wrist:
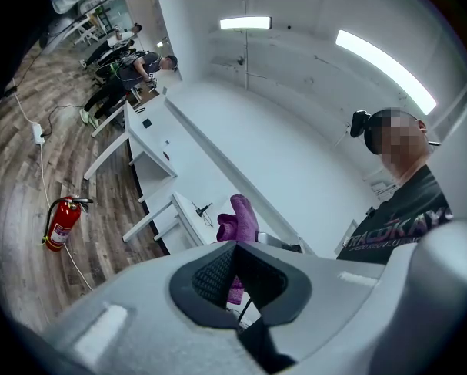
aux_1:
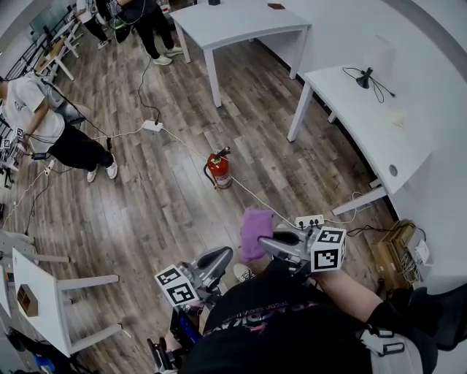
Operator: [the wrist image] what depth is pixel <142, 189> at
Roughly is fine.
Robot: 1.6 m
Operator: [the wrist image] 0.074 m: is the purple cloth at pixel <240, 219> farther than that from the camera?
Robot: yep
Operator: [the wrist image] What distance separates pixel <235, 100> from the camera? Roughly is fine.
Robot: 2.0 m
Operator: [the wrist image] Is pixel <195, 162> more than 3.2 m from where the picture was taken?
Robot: nope
